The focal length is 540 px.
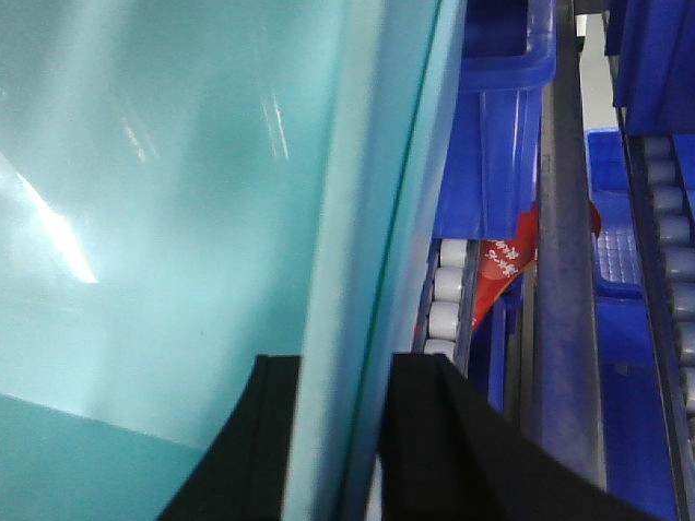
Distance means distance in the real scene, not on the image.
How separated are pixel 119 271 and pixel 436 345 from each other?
279 mm

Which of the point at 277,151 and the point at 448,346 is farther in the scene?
the point at 448,346

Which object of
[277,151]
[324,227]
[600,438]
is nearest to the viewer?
[324,227]

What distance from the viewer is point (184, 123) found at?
19.1 cm

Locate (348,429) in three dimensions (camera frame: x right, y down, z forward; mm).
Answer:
(0, 27, 88)

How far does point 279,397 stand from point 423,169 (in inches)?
1.95

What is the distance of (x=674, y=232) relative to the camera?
44.8 centimetres

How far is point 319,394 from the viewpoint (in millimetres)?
80

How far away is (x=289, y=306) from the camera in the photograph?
0.213 meters

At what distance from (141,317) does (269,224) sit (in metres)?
0.062

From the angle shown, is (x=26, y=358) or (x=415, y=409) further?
(x=26, y=358)

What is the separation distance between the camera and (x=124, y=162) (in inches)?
7.96

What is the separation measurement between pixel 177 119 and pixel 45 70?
7.0 centimetres

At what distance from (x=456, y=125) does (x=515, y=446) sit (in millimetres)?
290

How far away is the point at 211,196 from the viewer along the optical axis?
7.49 inches

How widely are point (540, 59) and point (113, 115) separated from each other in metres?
0.230

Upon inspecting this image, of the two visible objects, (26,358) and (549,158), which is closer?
(26,358)

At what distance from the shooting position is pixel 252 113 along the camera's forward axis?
191 millimetres

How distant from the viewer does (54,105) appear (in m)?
0.214

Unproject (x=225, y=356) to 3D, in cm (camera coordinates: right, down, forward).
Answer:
(-4.8, 3.8, 21.5)

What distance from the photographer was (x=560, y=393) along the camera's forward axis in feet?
1.114

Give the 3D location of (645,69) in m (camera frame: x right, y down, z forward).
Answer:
(0.254, -0.163, 0.463)

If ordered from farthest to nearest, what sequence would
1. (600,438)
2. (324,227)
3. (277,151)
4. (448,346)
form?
1. (448,346)
2. (600,438)
3. (277,151)
4. (324,227)
